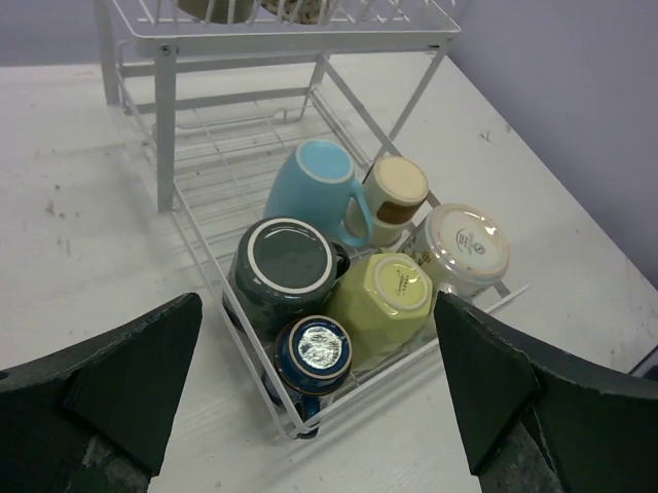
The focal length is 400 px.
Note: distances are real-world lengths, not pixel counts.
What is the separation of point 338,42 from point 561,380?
317 millimetres

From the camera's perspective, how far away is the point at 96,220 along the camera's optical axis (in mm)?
429

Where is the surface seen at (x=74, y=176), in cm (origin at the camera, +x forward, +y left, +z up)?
(44.9, 29.5, 8.3)

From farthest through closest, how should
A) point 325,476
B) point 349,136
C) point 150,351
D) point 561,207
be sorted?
1. point 561,207
2. point 349,136
3. point 325,476
4. point 150,351

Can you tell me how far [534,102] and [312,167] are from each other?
0.664 meters

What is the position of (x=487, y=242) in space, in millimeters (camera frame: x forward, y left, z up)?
(365, -139, 6)

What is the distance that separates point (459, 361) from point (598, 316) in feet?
1.984

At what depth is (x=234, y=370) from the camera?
39.5 cm

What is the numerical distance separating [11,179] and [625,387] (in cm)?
54.1

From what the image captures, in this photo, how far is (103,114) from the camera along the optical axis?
1.658 ft

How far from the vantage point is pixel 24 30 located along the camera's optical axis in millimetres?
503

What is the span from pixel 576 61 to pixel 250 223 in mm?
678

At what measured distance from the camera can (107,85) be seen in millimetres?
412

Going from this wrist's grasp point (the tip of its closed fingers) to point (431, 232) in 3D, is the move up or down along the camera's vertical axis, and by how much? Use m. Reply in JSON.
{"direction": "up", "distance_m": 0.039}

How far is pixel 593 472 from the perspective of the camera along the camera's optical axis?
0.063 m

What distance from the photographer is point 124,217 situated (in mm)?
442

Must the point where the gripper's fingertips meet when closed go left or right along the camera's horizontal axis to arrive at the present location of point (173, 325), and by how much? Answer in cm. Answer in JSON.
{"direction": "left", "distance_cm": 4.2}

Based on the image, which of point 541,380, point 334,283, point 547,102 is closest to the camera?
point 541,380

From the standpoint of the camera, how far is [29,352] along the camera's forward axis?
0.347m

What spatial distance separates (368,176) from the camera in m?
0.431

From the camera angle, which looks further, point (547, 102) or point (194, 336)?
point (547, 102)

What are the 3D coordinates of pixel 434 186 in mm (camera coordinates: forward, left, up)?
(636, -157, 100)

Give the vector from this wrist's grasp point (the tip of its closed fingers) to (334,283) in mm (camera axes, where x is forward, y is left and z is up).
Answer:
(191, -8, -5)

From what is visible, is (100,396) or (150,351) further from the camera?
(150,351)

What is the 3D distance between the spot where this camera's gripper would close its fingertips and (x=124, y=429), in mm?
71

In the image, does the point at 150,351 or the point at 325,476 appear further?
the point at 325,476

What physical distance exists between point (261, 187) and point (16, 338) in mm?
301
